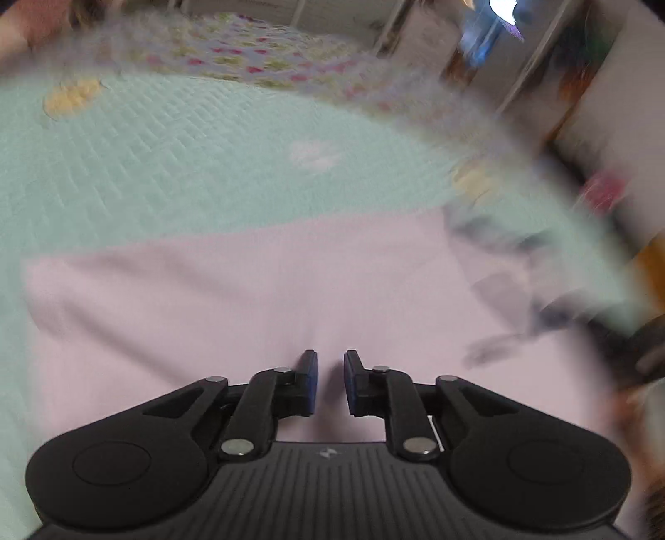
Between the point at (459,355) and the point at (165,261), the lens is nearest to the point at (165,261).
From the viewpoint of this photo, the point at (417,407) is 80 millimeters away.
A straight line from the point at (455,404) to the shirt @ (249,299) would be 124 millimeters long.
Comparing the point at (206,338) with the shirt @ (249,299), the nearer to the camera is the point at (206,338).
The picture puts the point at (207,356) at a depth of 141 millimeters.
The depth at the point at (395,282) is 214 millimeters.
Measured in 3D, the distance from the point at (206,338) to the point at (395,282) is 131 millimeters.
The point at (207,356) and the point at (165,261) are 63 millimeters apart.
